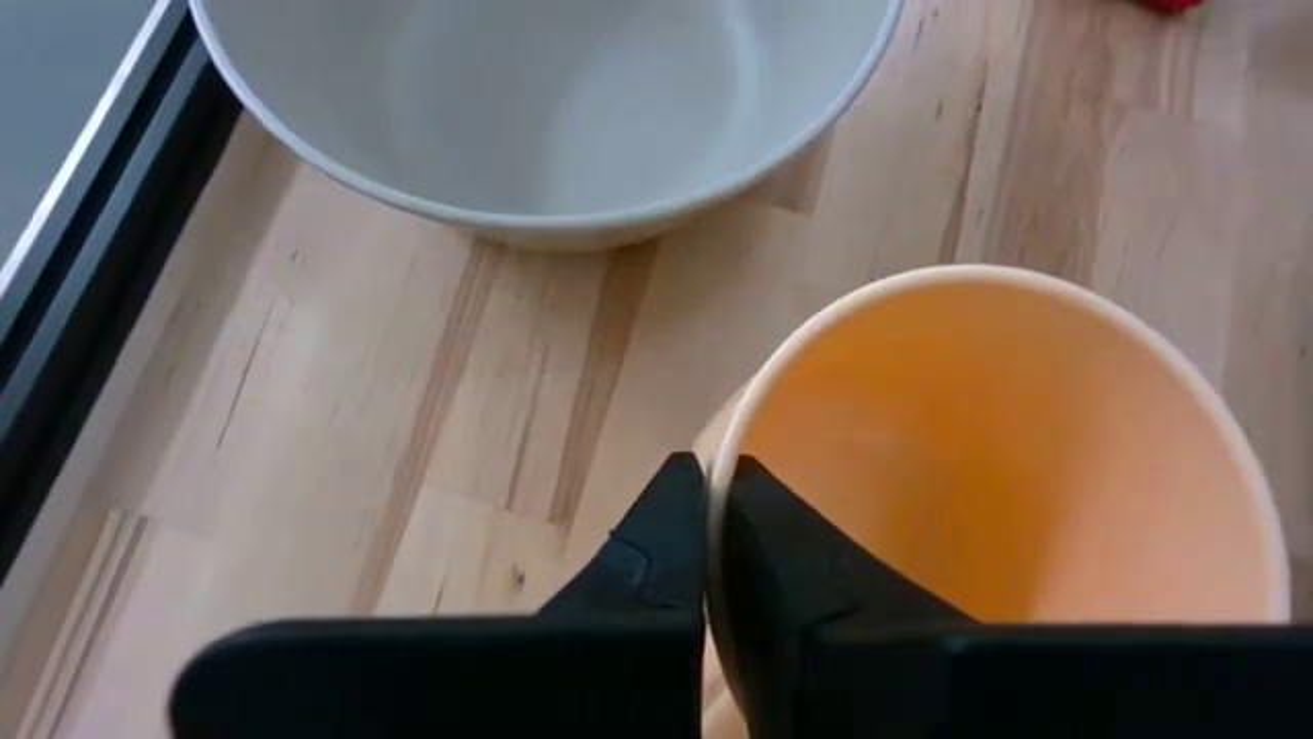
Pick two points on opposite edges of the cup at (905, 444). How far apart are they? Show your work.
Real size ≈ 8.2 cm
Opposite edges: (710, 444), (1246, 444)
Size in pixels = 1246 - 710 = 536 px
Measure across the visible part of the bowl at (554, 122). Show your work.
Real size ≈ 12.1 cm
Opposite edges: (263, 125), (831, 125)
Size in pixels = 831 - 263 = 568 px
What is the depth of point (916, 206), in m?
0.215
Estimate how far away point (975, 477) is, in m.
0.140
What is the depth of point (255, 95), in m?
0.139
